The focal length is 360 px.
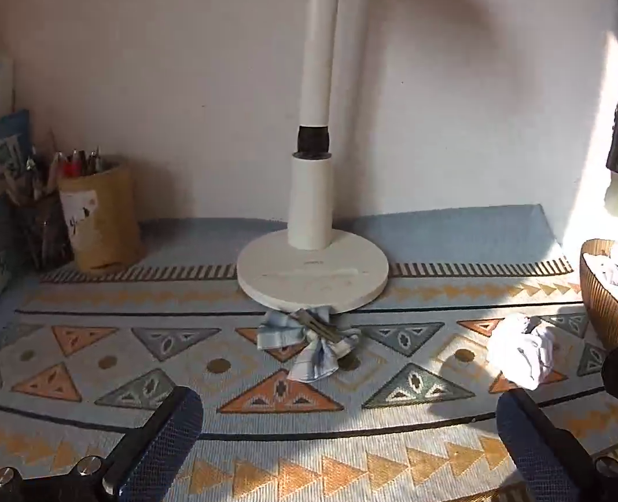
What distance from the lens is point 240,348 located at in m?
0.271

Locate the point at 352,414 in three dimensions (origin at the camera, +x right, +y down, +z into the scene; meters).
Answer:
(0.027, 0.107, 0.215)

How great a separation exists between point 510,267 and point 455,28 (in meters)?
0.305

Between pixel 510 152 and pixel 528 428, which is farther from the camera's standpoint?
pixel 510 152

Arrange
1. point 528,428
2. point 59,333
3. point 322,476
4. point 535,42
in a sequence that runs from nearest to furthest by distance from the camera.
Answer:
1. point 528,428
2. point 322,476
3. point 59,333
4. point 535,42

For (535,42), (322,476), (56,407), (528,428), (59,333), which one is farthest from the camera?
(535,42)

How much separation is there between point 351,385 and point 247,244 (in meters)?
0.234

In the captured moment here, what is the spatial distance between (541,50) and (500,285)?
1.049 ft

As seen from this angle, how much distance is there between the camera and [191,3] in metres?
0.321

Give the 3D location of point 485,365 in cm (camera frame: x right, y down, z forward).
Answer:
(14.2, 9.1, 25.1)

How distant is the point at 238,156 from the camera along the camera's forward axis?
0.413 m

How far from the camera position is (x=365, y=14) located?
1.097ft

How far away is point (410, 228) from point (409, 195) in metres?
0.043

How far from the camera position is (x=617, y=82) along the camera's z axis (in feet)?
1.118

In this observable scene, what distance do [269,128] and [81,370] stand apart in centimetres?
31.8

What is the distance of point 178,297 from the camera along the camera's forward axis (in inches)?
12.98

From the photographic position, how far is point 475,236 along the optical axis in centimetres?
42.7

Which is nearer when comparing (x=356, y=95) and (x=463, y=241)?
(x=356, y=95)

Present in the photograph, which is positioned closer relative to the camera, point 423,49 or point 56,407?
point 56,407

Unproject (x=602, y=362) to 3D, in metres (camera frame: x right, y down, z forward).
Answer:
(0.276, 0.099, 0.239)

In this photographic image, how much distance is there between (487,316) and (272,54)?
1.177 feet

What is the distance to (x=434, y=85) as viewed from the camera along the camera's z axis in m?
0.373

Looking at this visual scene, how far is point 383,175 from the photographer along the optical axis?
16.80 inches
